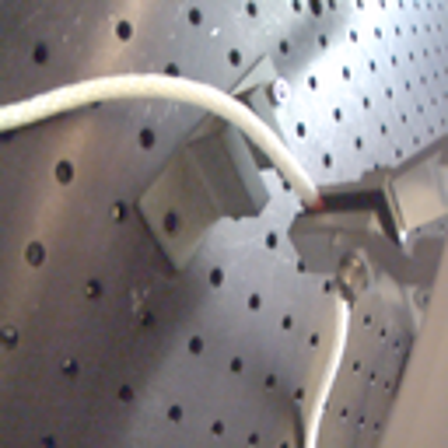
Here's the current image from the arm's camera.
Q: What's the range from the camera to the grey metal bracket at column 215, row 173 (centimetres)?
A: around 14.3 cm
